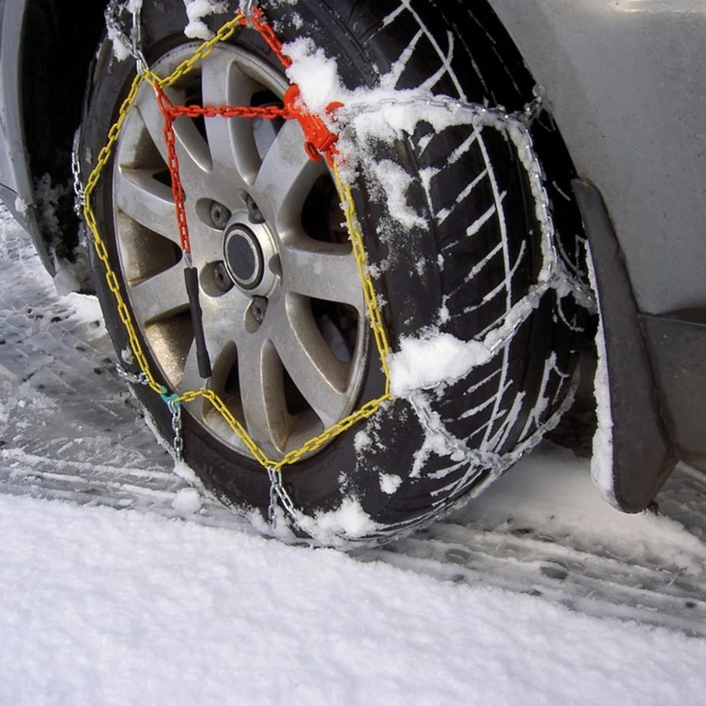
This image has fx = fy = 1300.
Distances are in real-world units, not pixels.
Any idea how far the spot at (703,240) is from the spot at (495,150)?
around 0.22m
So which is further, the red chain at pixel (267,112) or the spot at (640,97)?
the red chain at pixel (267,112)
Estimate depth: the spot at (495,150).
around 1.22m
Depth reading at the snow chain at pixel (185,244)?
around 1.48m
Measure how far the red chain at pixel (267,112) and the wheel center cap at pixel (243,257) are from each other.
around 0.17m
